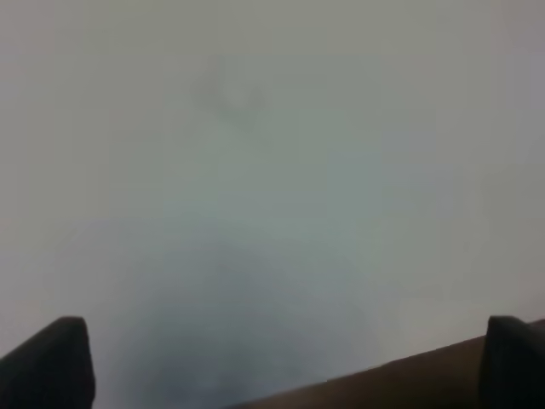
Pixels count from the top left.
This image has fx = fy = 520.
depth from camera for the point at (339, 224)
Answer in cm.
29.6 centimeters
So how far away from us is the point at (215, 257) in this picture? Answer in cm.
28.6 centimeters
Roughly how far is the point at (339, 224) from the point at (147, 23) in the actual scene? Answer in cm.
17.5 centimeters
Estimate depth: the point at (460, 198). Answer in cm.
30.6 centimeters
Give the depth of the point at (223, 132) relative to the camera. Answer in cm.
31.0 centimeters
How far is the point at (480, 244) from where the picture was taken? Answer in cm.
29.8 centimeters
Tell me the distance from the viewpoint to the point at (147, 23). Answer in cm.
33.0 centimeters
